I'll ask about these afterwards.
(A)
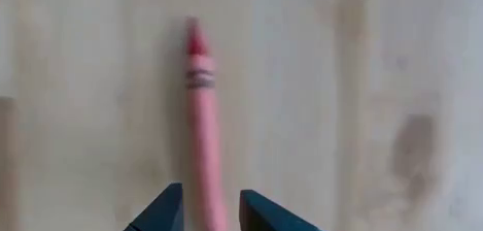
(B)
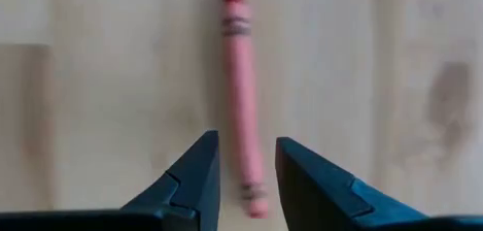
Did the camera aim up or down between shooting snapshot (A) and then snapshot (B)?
down
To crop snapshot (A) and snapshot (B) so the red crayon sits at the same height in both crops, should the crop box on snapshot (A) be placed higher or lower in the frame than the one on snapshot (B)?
lower
